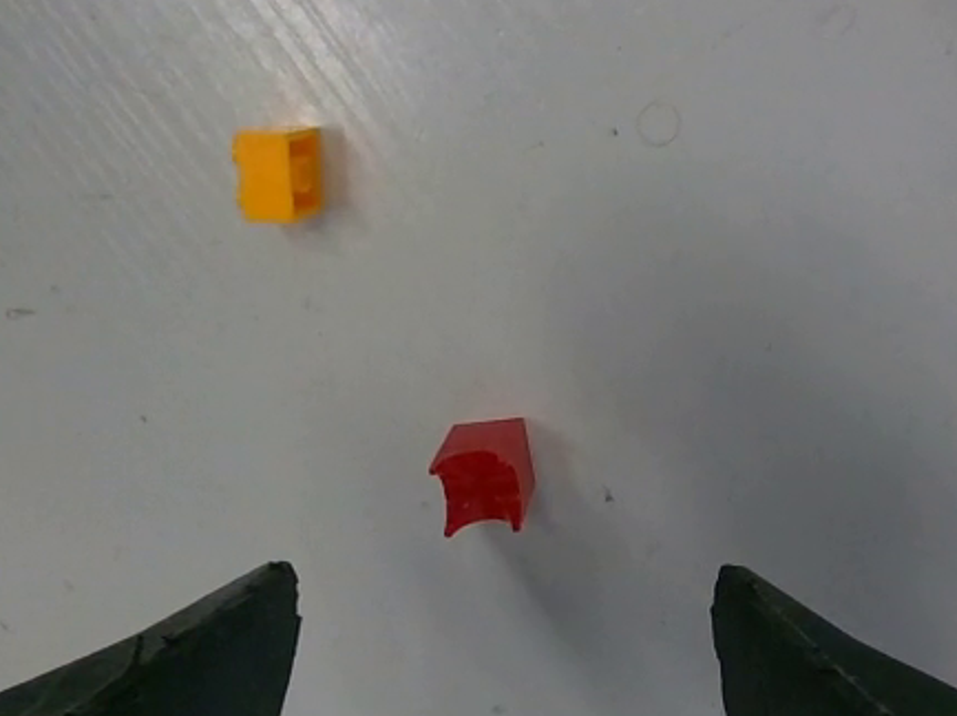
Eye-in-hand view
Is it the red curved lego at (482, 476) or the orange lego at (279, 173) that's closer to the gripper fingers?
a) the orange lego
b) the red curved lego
b)
